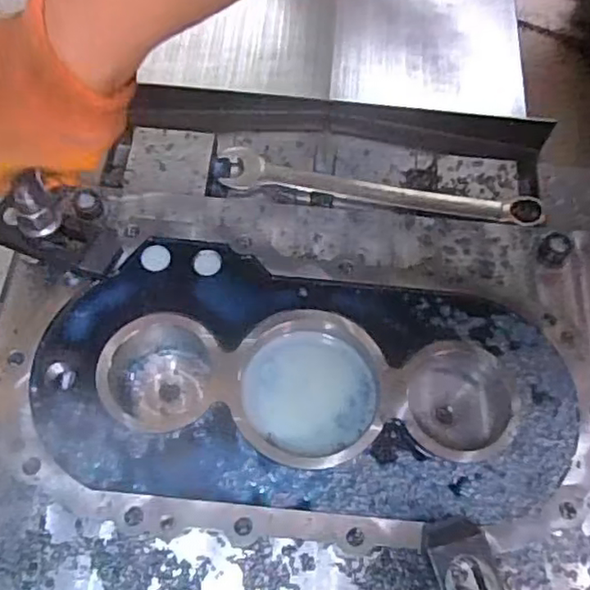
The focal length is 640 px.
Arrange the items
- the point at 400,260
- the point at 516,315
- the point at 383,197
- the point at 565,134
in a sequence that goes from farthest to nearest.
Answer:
the point at 565,134
the point at 383,197
the point at 400,260
the point at 516,315

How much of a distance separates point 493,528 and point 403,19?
2.428 feet

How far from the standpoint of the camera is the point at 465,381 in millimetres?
494

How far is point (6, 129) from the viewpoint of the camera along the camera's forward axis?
36.0cm

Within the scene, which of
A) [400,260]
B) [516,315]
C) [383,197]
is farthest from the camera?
[383,197]

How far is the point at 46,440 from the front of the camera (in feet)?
1.402

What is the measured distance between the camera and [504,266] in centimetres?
54.9

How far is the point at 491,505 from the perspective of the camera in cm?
42.1

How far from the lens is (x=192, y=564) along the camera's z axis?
0.433m

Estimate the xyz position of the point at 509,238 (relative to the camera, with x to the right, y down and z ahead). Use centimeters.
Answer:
(18.9, -5.0, 56.2)

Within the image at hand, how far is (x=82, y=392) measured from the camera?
44.8 centimetres

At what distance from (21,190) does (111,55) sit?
5.68 inches

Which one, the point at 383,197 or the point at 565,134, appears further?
the point at 565,134

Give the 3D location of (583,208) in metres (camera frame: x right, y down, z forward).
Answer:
(0.278, -0.083, 0.613)

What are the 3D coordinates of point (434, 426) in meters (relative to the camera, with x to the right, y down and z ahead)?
(0.105, 0.099, 0.479)

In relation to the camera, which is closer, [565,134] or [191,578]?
[191,578]

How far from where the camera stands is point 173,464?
424 millimetres

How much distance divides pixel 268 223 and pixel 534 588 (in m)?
0.343

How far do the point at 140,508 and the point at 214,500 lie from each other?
0.047m

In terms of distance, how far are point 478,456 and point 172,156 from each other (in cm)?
39.6

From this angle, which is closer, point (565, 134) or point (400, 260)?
point (400, 260)

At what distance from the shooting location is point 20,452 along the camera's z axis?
0.420 meters

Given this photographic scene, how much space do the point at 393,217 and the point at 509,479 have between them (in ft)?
0.781
